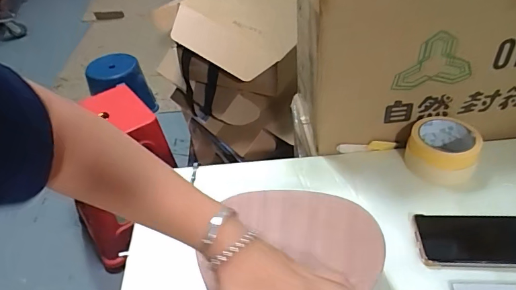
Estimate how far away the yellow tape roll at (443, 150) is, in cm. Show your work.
Opposite edges: (404, 150), (481, 150)
Real size ≈ 11.3 cm
Size in pixels = 481 - 404 = 77 px
Focal length ≈ 410 px
Depth = focal length * real size / size in pixels = 410 * 11.3 / 77 = 60.2 cm
